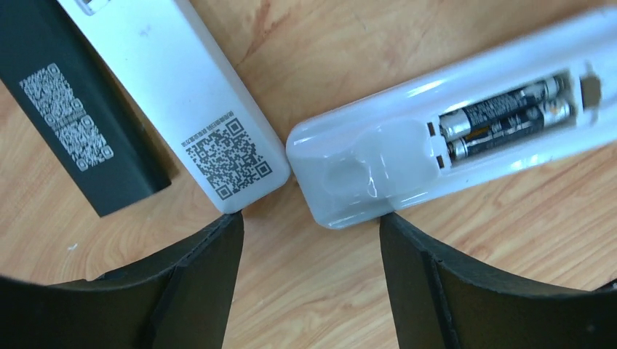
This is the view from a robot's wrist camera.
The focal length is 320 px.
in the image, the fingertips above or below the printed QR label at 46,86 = below
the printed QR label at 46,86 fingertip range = 4.8 in
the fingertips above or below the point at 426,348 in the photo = above
